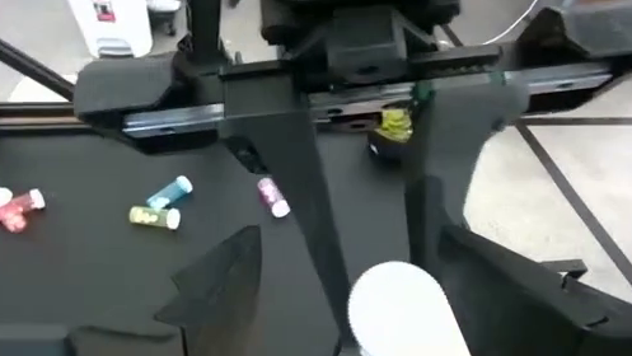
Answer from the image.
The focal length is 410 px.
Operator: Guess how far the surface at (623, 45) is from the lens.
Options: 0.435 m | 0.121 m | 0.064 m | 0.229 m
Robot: 0.121 m
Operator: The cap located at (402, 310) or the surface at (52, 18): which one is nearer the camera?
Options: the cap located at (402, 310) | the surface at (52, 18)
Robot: the cap located at (402, 310)
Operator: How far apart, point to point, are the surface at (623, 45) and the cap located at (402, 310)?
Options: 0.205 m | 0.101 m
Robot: 0.101 m
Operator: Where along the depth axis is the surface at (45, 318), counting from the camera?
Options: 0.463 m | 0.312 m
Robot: 0.463 m
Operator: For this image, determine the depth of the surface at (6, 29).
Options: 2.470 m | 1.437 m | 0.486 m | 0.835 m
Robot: 2.470 m
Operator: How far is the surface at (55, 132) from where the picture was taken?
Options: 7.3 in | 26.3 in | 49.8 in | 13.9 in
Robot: 26.3 in
